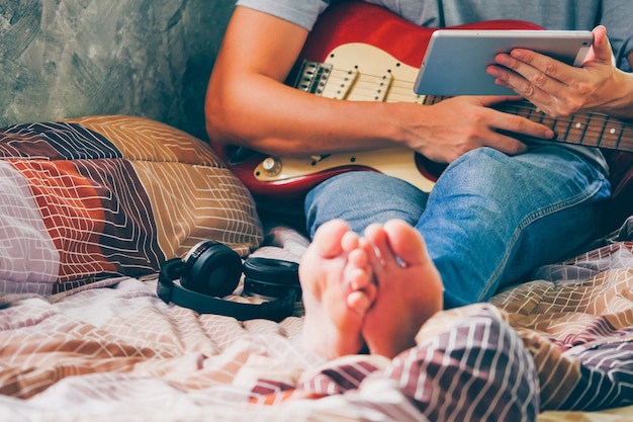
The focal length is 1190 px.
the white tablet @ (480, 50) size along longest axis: 0.21 m.
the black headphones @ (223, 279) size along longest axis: 0.16 m.
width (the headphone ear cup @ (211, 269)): 0.06 m.
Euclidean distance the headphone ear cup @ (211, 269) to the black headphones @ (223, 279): 0.03 m.
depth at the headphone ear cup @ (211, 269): 1.30 m.
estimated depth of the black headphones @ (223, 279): 1.33 m.
